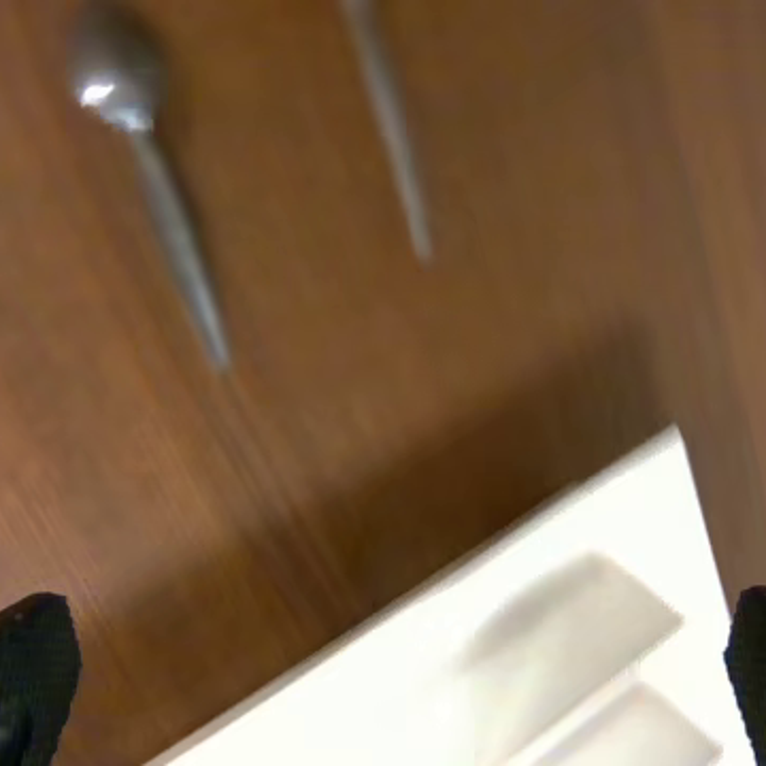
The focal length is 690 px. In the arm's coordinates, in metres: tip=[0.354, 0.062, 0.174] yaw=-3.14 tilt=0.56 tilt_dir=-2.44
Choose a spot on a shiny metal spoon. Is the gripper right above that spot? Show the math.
Shiny metal spoon: at (120, 71)
Where the gripper would land: (196, 424)
Error right in the image ~ -0.024 m
Error up in the image ~ 0.125 m
Image right, in the arm's axes = (cos(yaw), sin(yaw)) = (cos(-3.14), sin(-3.14)) = (-1.000, -0.002)
Image up, in the arm's axes = (-sin(yaw), cos(yaw)) = (0.002, -1.000)
Move = error right * image right + error up * image up = -0.024 * (-1.000, -0.002) + 0.125 * (0.002, -1.000) = (0.024, -0.125) m
Goal = tip + move = (0.354, 0.062) + (0.024, -0.125) = (0.378, -0.063) m
Length of the move = sqrt(0.024**2 + (-0.125)**2) = 0.127 m
Lined up (within 0.02 m)? 0.127 >= 0.02, so no
